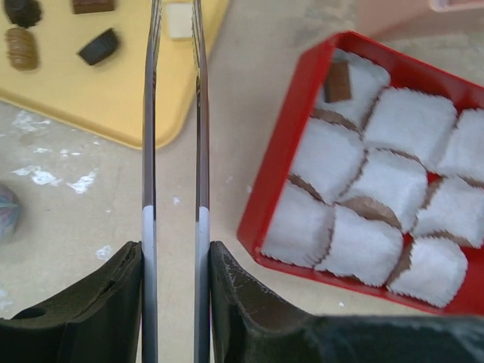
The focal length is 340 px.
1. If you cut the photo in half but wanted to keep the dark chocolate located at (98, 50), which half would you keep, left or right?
Left
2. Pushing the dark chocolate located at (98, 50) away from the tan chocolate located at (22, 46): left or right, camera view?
Right
